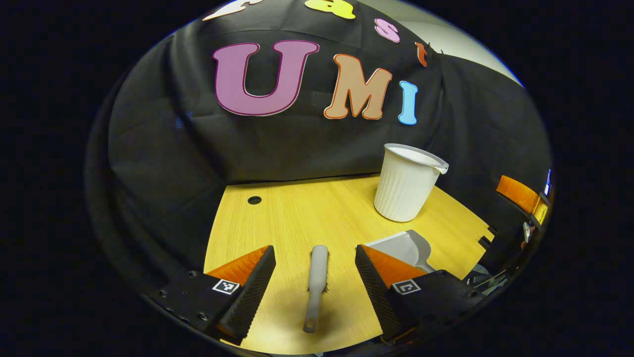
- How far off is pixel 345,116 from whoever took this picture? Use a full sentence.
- Pixel 345,116 lies at roughly 48.2 centimeters from the camera.
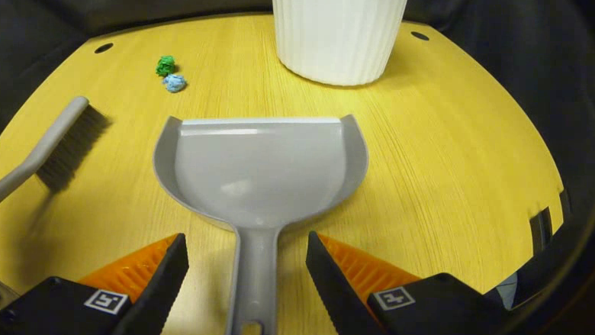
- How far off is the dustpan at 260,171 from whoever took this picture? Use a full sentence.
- The dustpan at 260,171 lies at roughly 23.3 centimeters from the camera.
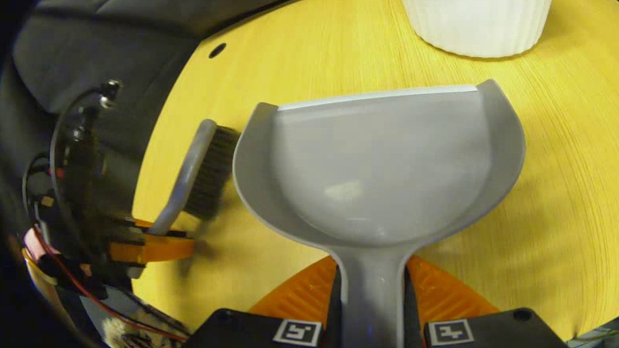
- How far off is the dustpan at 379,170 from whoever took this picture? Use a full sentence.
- The dustpan at 379,170 lies at roughly 16.2 centimeters from the camera.
